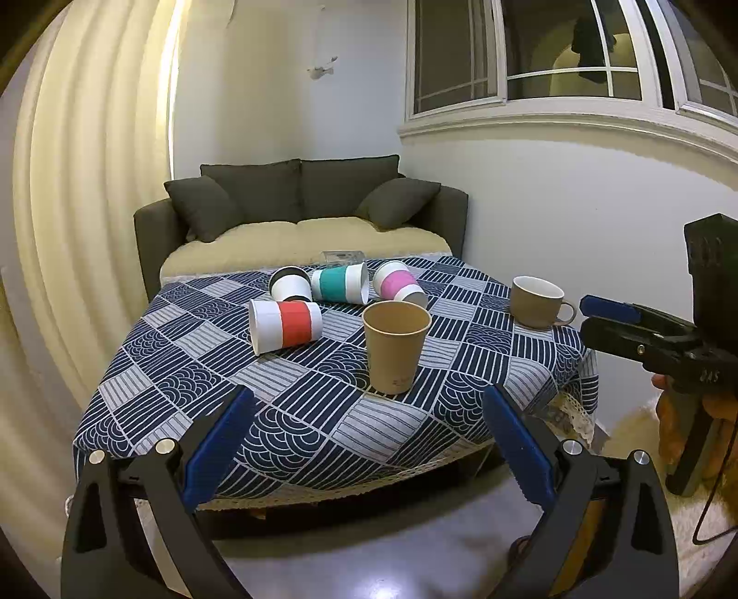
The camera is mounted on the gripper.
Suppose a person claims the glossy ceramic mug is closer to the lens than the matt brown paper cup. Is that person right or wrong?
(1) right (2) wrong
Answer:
2
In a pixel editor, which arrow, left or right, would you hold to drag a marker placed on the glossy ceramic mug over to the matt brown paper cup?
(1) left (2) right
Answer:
1
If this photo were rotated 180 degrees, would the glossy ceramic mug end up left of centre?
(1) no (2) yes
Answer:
2
